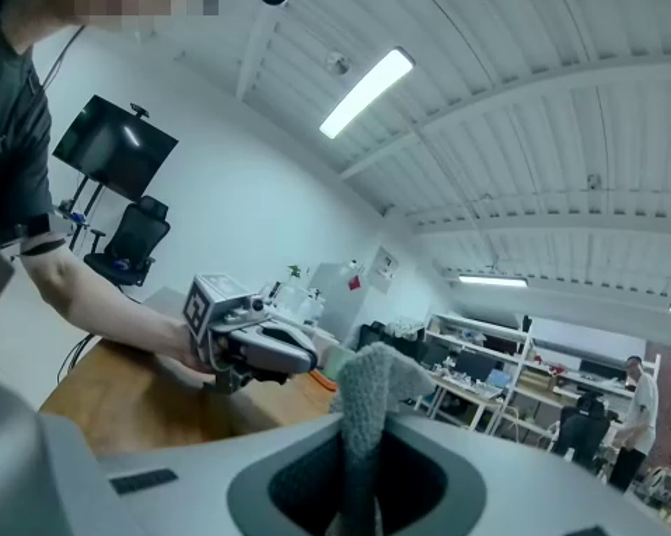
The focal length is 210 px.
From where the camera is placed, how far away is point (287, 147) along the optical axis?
8.390 ft

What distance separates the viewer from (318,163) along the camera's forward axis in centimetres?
273.7

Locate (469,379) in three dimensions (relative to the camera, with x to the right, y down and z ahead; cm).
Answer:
(176.5, 144.9, 218.7)

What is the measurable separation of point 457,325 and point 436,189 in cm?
244.4

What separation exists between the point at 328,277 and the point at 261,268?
76.4 cm

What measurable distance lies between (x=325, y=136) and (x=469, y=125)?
1670mm

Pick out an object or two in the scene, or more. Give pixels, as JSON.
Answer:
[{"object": "cloth", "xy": [369, 379]}]

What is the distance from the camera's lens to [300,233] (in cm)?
258.2

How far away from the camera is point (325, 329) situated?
227.3 cm

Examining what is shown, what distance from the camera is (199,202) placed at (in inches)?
82.66

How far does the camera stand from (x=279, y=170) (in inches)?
98.57

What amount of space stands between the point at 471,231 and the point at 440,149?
121.0cm

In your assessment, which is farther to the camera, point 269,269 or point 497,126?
point 269,269

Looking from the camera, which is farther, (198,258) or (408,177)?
(408,177)

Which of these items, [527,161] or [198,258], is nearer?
[527,161]

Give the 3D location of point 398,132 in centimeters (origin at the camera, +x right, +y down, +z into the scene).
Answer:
(61.3, -144.0, 200.4)

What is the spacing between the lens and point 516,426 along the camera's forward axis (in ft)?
5.630

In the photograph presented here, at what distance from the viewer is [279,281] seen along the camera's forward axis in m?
2.435
